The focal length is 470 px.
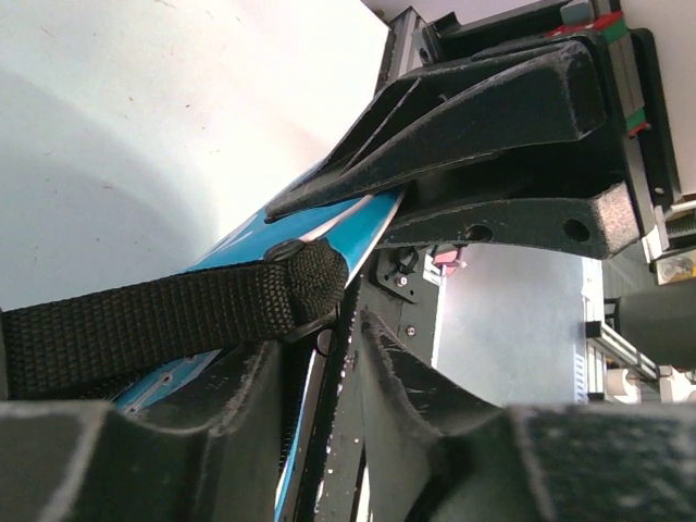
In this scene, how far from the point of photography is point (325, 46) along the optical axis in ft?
1.695

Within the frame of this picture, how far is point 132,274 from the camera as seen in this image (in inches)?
12.69

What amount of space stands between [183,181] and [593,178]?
308 mm

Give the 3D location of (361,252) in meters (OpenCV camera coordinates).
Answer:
(0.004, -0.003, 0.150)

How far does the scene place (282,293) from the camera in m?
0.115

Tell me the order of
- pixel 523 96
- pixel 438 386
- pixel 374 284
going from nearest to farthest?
pixel 438 386 < pixel 523 96 < pixel 374 284

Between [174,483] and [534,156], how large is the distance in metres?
0.139

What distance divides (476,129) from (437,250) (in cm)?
43.1

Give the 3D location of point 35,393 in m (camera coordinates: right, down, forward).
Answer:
(-0.069, 0.029, 0.099)

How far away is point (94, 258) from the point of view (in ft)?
1.008

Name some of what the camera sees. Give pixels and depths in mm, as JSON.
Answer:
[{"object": "black strap", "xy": [136, 327], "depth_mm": 104}]

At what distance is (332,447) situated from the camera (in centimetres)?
40.5

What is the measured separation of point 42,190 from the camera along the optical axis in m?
0.294

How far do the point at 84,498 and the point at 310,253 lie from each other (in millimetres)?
100

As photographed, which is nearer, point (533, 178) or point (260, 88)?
point (533, 178)

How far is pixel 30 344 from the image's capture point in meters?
0.100

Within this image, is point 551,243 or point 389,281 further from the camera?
point 389,281

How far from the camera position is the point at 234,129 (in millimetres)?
409
